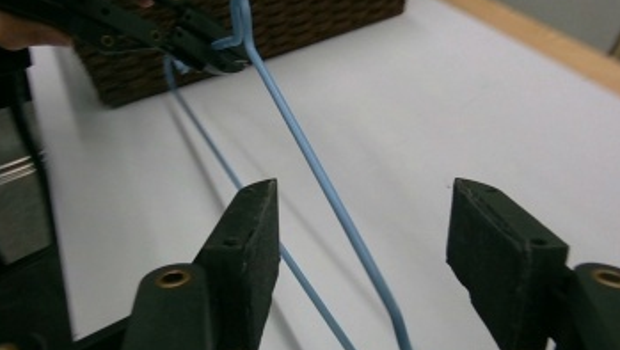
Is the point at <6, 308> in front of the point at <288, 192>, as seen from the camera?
No.
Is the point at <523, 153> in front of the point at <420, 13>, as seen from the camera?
Yes.
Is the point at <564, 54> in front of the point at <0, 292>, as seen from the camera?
No.
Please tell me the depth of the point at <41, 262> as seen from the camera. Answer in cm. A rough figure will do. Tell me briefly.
Looks like 44 centimetres.
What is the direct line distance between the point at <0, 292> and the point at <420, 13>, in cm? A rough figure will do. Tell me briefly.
I get 56 centimetres.
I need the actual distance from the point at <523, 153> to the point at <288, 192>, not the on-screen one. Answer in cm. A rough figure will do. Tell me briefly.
I get 20 centimetres.
